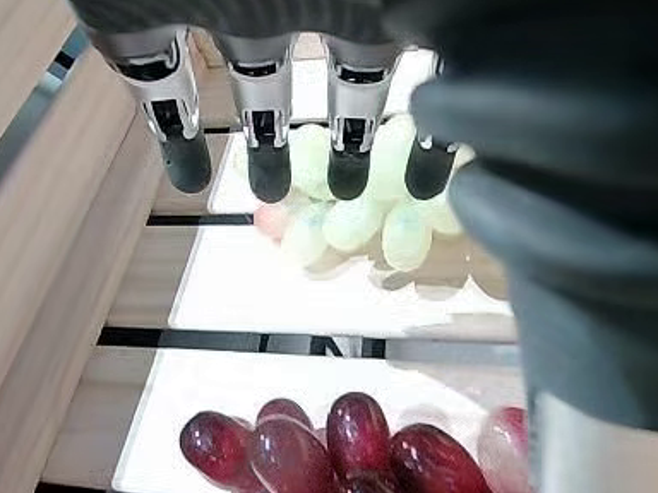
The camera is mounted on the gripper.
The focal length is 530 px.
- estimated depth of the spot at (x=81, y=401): 23.7 centimeters
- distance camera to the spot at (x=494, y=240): 6.5 centimeters
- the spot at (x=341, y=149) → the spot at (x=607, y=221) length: 10.6 centimeters
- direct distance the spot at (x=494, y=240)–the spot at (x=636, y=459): 3.3 centimeters
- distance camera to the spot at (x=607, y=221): 5.7 centimeters
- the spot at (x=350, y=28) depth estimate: 7.9 centimeters
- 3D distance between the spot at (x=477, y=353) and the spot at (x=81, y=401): 17.7 centimeters
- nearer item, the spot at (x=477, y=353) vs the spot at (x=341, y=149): the spot at (x=341, y=149)
